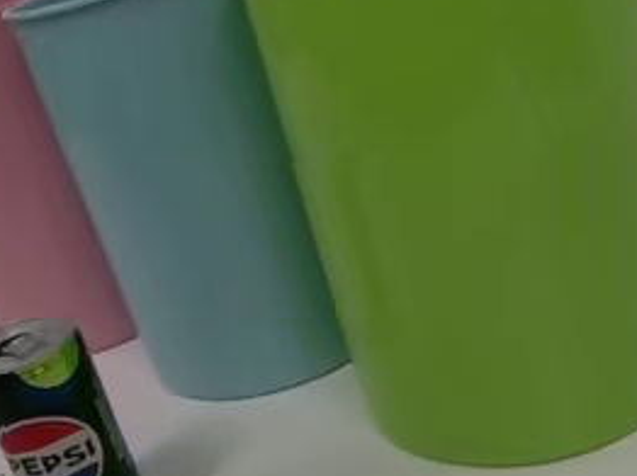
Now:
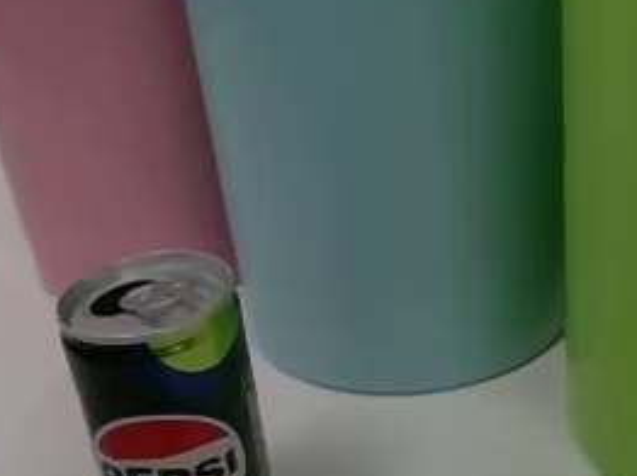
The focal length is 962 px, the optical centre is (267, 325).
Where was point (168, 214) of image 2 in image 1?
[83, 284]
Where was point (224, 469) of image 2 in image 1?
[86, 453]
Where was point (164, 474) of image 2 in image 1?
[44, 459]
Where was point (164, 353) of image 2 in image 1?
[28, 376]
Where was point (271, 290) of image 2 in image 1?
[150, 331]
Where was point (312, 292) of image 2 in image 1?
[175, 329]
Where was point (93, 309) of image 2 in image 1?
out of view
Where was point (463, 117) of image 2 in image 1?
[249, 192]
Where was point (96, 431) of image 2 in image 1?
out of view
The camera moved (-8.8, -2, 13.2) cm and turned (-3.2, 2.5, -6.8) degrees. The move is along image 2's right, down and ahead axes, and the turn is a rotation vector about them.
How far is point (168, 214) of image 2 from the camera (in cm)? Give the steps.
Match in image 1: (83, 284)
Lens distortion: small
Corrected for the turn = (83, 284) rotated by (3.2, -2.5, 6.8) degrees = (48, 205)
Disparity in x = 48 - 168 = -120 px
Pixels from centre = 48 - 267 = -219 px
Depth = (focal length * move right - pixels from centre * move ahead) / disparity = (962 * (-8.8) - (-219) * 13.2) / (-120) = (-8465.6 - (-2890.8)) / (-120) = -5574.8 / (-120) = 46.5 cm
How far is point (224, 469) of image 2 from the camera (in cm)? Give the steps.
Match in image 1: (86, 453)
Lens distortion: small
Corrected for the turn = (86, 453) rotated by (3.2, -2.5, 6.8) degrees = (32, 375)
Disparity in x = 32 - 224 = -192 px
Pixels from centre = 32 - 267 = -235 px
Depth = (focal length * move right - pixels from centre * move ahead) / disparity = (962 * (-8.8) - (-235) * 13.2) / (-192) = (-8465.6 - (-3102)) / (-192) = -5363.6 / (-192) = 27.9 cm
